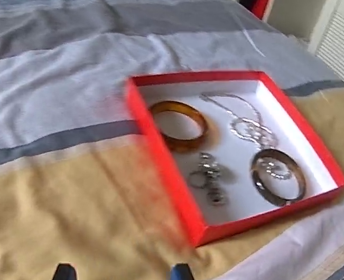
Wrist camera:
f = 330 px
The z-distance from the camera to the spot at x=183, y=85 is 41.7 cm.
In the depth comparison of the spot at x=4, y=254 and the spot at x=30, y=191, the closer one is the spot at x=4, y=254.
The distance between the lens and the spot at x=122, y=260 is 24.2 cm.
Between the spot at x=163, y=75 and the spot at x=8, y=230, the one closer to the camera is the spot at x=8, y=230.
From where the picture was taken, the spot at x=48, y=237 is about 24.0 cm away.
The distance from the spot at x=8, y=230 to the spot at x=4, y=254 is 2.2 cm.
